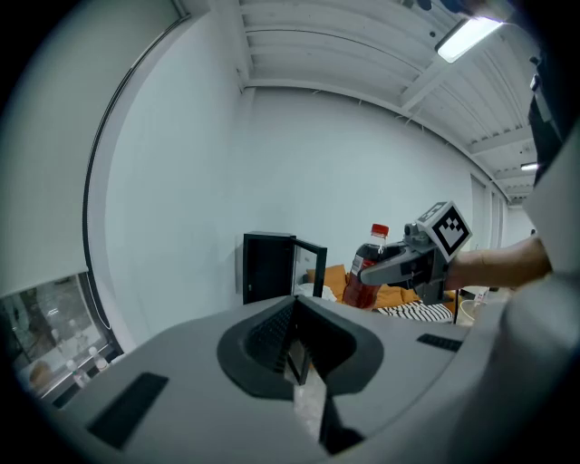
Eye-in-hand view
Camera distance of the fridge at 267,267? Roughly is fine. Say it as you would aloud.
one hundred five centimetres

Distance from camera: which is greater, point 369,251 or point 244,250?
point 244,250

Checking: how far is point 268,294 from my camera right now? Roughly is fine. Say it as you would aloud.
one hundred nine centimetres

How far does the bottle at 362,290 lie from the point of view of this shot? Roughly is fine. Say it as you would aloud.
nineteen centimetres

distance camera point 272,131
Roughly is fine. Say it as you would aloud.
one hundred twenty-nine centimetres

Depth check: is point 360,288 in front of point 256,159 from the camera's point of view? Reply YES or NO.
YES

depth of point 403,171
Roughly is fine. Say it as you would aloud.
one hundred thirty-seven centimetres

